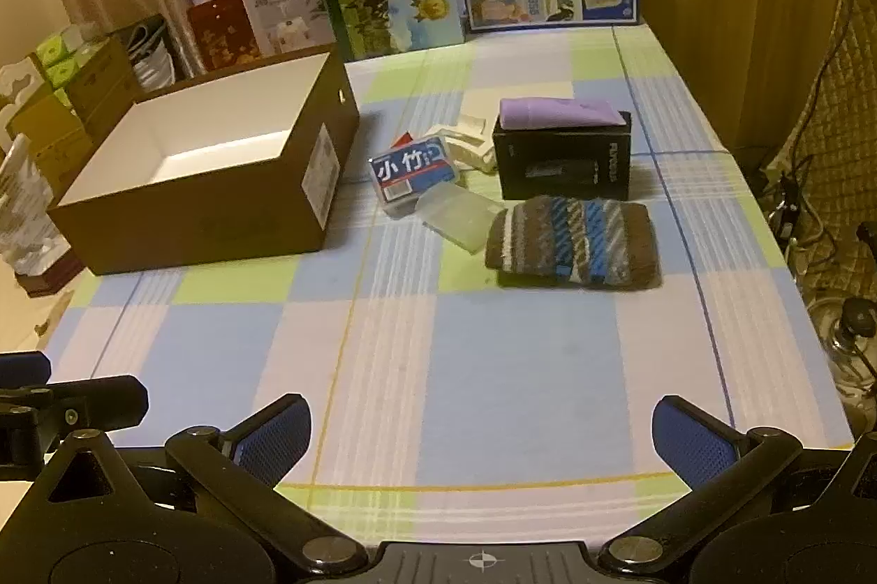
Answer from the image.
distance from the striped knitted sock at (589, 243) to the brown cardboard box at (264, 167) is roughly 29 cm
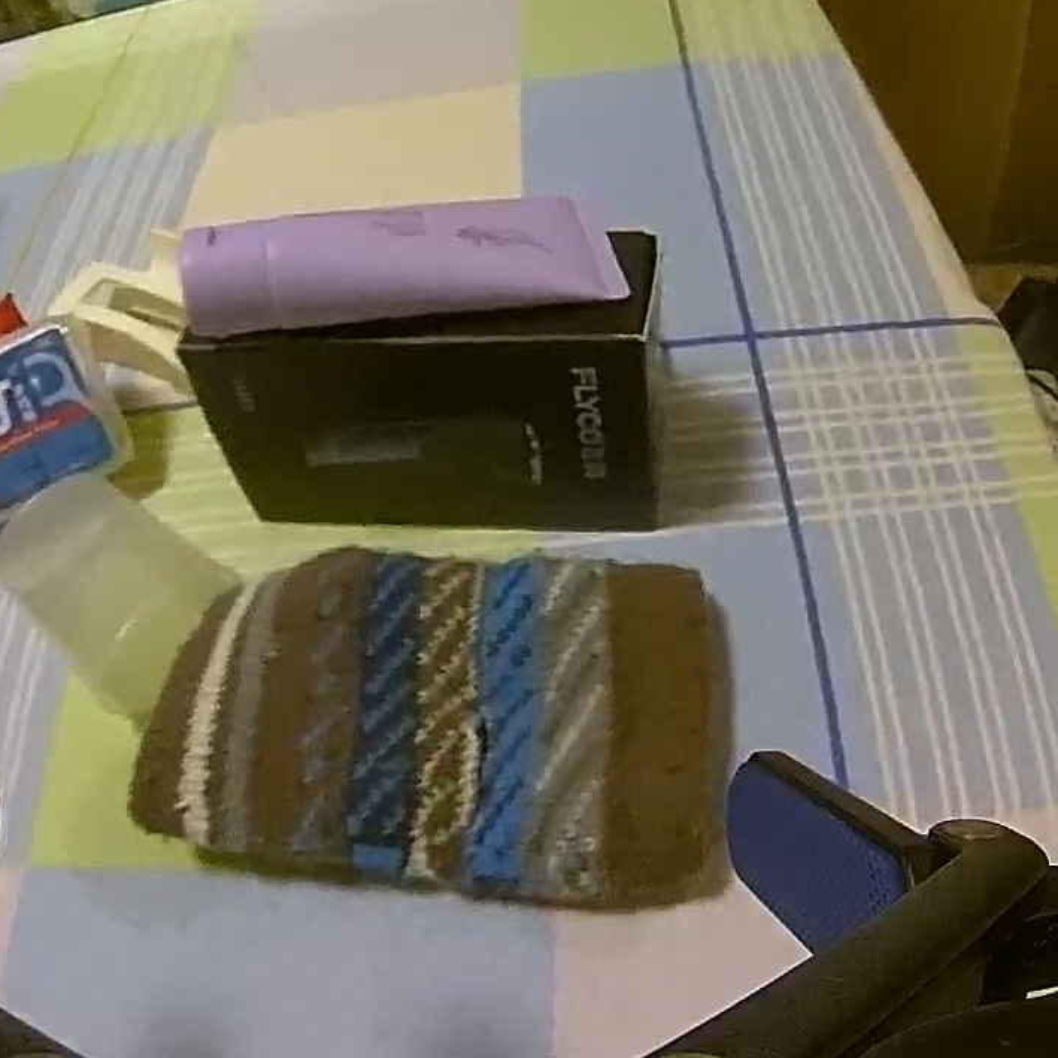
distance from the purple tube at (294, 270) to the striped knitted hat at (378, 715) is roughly 11 cm
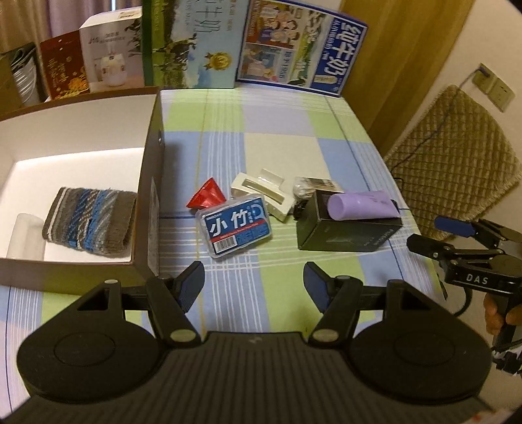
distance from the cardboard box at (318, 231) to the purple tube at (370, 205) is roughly 7 cm
